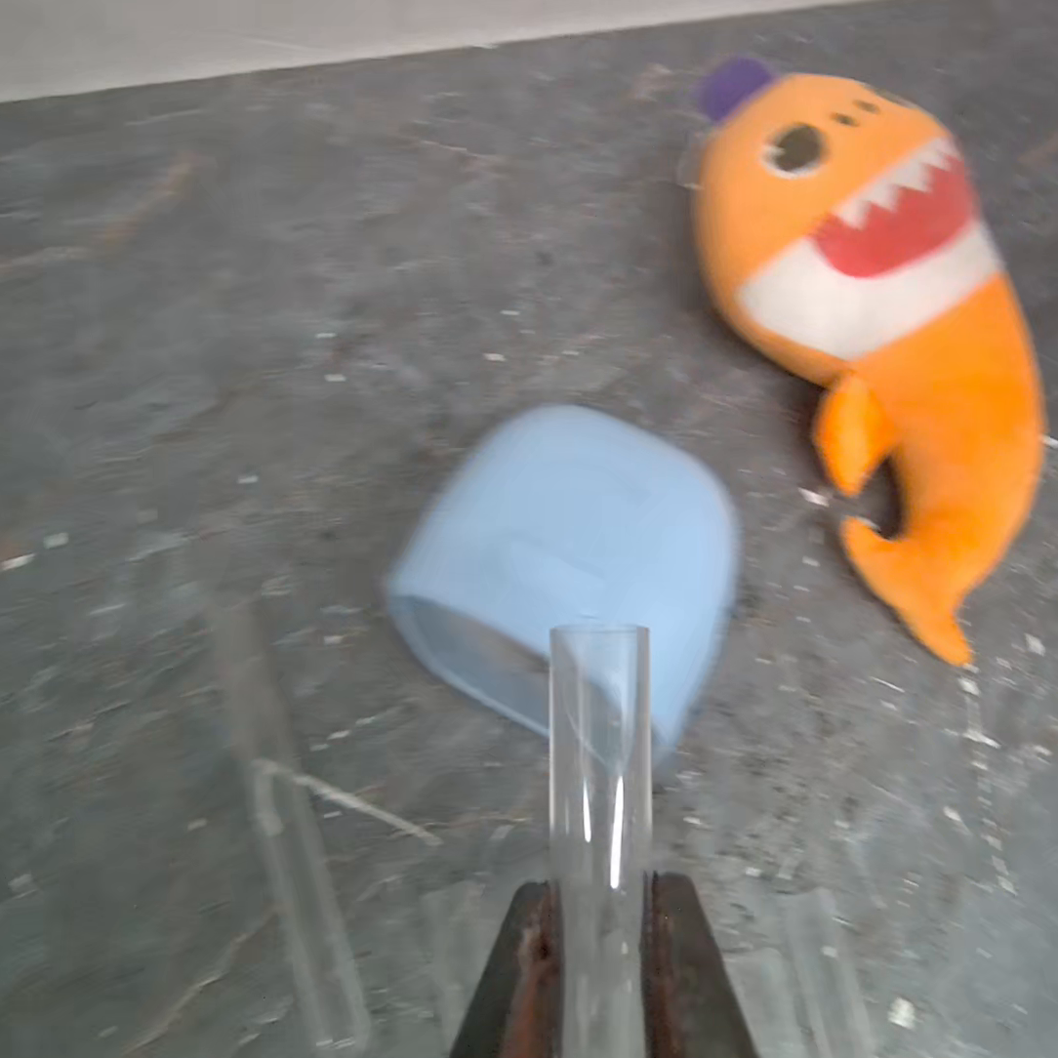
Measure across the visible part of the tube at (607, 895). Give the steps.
Actual span ≈ 1.2 cm
Edge pixels: (558, 895), (645, 895)
Span in pixels = 645 - 558 = 87 px
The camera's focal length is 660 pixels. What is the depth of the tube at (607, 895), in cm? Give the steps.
Depth = focal length · actual span / span in pixels = 660 · 1.2 / 87 = 9.1 cm
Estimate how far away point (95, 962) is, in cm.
20.5
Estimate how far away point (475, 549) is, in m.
0.166
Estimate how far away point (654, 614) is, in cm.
16.5
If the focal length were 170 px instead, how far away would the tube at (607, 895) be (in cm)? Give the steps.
Depth = focal length · actual span / span in pixels = 170 · 1.2 / 87 = 2.3 cm
